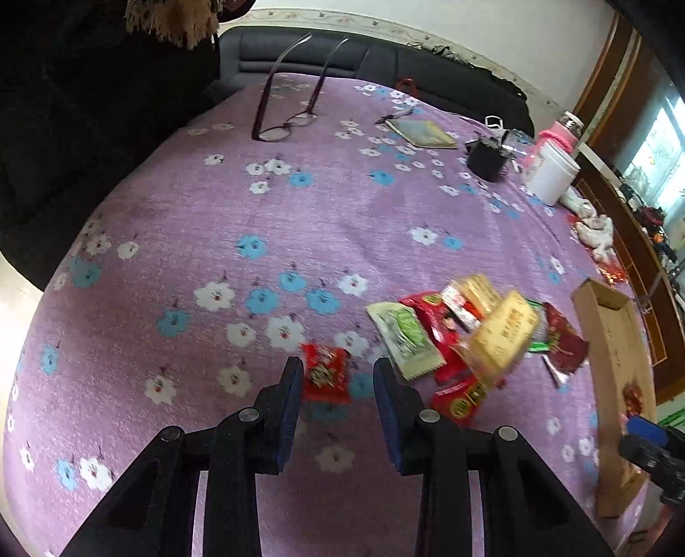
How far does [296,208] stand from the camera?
226mm

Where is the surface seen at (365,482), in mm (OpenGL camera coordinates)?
(14, -117, -120)

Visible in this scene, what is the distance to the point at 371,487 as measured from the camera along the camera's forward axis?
118mm

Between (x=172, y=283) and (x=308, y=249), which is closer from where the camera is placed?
(x=172, y=283)

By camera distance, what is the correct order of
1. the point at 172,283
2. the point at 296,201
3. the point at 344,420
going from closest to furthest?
the point at 344,420 < the point at 172,283 < the point at 296,201

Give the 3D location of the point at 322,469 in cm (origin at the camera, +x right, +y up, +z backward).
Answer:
(-1.1, -10.6, -12.1)

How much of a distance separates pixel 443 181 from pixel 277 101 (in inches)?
11.71

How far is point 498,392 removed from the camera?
167mm

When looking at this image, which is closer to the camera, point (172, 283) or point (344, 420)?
point (344, 420)

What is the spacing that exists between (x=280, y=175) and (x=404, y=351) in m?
0.20

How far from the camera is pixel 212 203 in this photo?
0.689 feet

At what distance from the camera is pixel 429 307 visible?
6.91 inches

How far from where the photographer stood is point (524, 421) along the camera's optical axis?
0.16m

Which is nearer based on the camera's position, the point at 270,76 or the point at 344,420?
the point at 344,420

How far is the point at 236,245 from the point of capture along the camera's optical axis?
192 mm

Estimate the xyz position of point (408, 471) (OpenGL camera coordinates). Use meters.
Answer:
(0.019, -0.054, -0.059)

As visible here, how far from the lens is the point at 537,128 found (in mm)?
1147

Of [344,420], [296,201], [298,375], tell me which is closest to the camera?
[298,375]

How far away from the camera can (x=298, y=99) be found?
1.263 ft

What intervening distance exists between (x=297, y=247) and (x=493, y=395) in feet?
0.62

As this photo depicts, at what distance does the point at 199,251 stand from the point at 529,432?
302 millimetres

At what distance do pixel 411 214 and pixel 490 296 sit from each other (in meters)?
0.11

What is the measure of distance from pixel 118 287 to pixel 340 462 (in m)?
0.20
